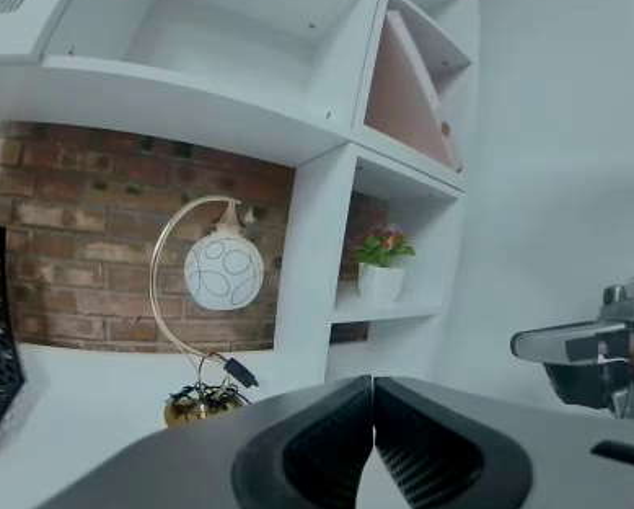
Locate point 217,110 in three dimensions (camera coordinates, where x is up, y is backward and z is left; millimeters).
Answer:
(184, -292, 133)

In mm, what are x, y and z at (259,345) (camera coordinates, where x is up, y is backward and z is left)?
(-240, -641, 157)

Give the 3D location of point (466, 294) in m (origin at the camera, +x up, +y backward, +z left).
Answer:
(-0.108, -0.572, -0.397)

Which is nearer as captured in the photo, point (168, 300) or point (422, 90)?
point (422, 90)

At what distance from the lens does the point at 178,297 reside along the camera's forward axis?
0.545 m

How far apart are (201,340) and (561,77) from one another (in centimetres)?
111.1

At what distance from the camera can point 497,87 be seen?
50.7 centimetres

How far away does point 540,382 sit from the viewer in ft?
1.202

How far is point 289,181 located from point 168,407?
0.548 metres

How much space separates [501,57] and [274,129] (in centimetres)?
73.8

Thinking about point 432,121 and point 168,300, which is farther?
point 168,300

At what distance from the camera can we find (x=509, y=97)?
477 mm

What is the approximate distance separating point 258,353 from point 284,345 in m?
0.110

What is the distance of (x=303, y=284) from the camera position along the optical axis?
41.5 centimetres

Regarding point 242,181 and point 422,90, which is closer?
point 422,90

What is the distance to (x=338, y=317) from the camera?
0.356 meters

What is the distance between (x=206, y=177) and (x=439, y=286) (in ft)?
1.849

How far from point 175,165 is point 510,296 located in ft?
2.691

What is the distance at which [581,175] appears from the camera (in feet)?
1.076

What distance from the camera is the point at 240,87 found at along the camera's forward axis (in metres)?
0.459

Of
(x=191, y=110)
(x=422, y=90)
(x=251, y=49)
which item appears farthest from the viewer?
(x=251, y=49)

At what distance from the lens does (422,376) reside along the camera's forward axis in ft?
1.574

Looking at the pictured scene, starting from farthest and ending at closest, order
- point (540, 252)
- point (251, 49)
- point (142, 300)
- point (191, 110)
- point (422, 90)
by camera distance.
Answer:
point (142, 300) > point (251, 49) > point (540, 252) > point (422, 90) > point (191, 110)
